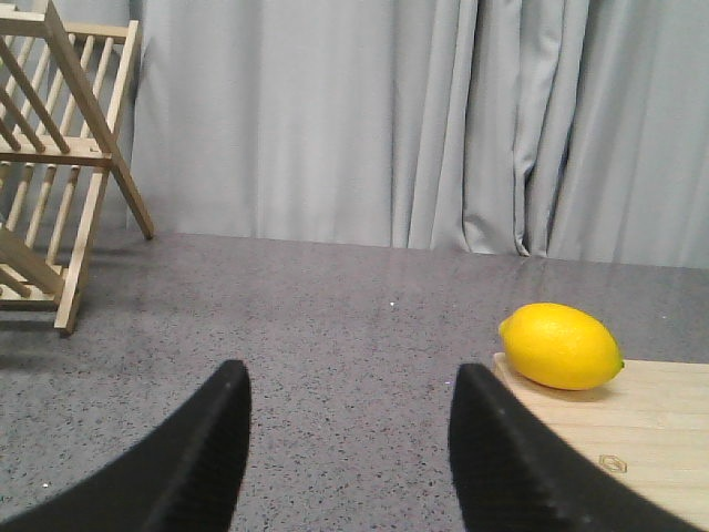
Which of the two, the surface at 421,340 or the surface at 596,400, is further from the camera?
the surface at 421,340
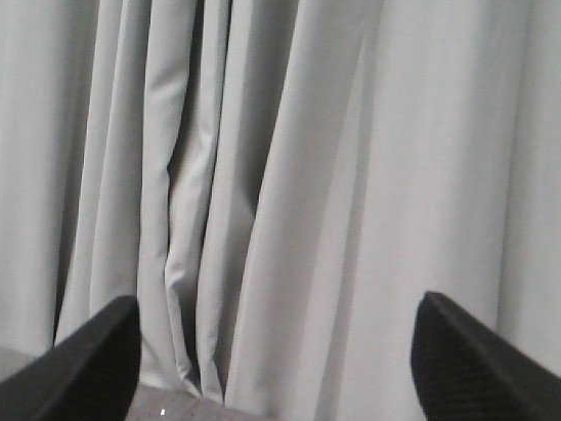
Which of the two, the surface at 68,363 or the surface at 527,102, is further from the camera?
the surface at 527,102
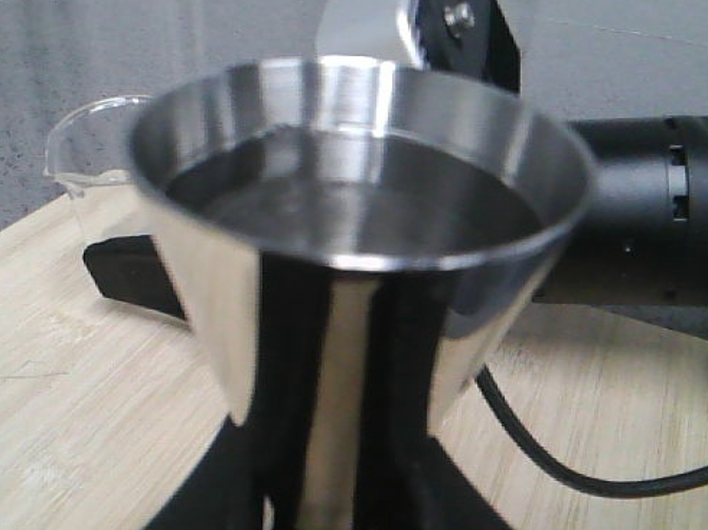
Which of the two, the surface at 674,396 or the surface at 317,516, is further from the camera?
the surface at 674,396
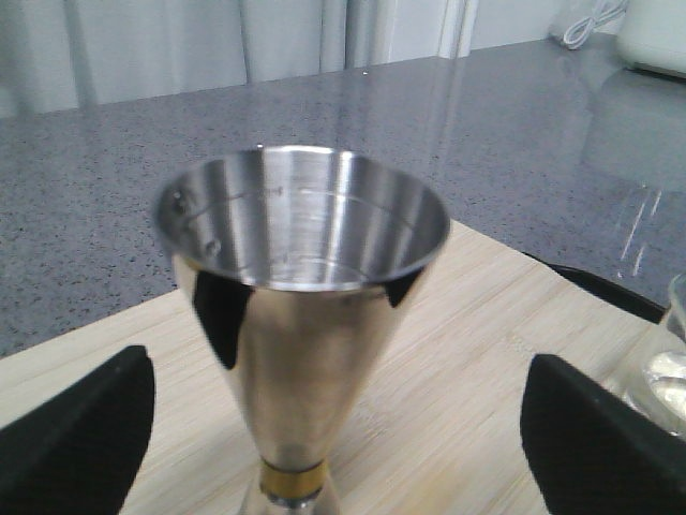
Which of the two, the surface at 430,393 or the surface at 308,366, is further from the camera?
the surface at 430,393
